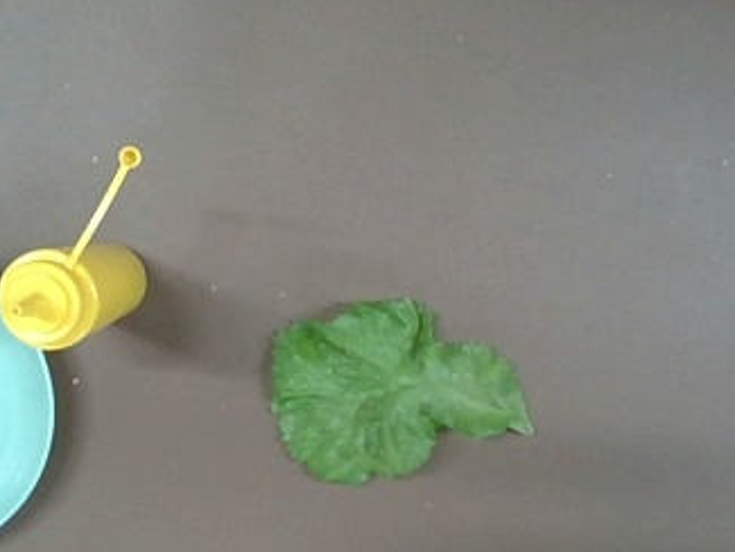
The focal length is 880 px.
Question: Check whether the width of the leaf located at <365, 383> is under 70 mm. True or false?
Answer: False

